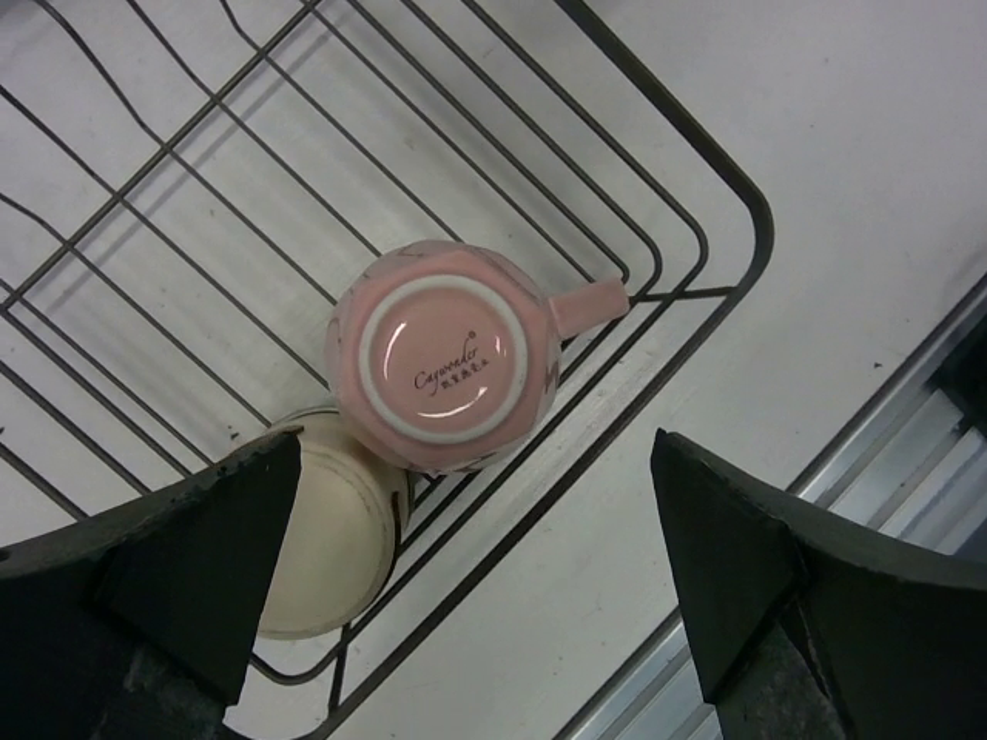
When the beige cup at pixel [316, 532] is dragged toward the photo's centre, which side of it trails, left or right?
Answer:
Left
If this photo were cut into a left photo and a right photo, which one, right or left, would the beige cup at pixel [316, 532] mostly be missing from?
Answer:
Right
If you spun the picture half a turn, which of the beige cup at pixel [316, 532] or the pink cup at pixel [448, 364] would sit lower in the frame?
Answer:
The pink cup
